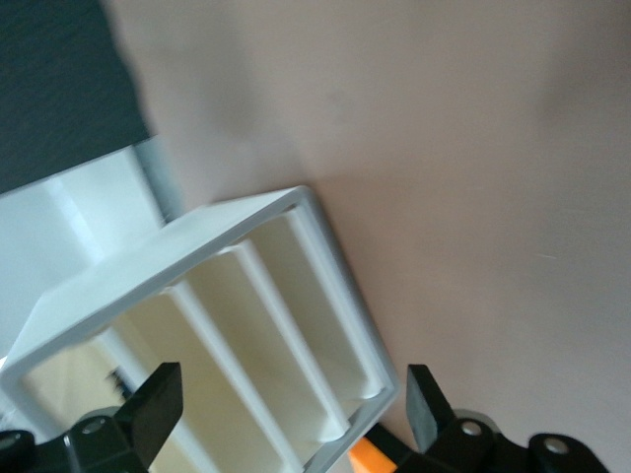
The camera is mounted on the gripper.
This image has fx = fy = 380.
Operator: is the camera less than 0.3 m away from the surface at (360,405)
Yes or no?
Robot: No
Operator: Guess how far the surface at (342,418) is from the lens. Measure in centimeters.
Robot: About 42.8 cm
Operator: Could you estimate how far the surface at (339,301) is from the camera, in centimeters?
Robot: About 42.0 cm
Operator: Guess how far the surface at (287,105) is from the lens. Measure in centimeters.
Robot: About 35.7 cm
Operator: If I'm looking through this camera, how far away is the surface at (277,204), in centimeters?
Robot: About 36.9 cm
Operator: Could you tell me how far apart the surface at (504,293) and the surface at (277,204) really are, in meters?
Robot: About 0.211 m
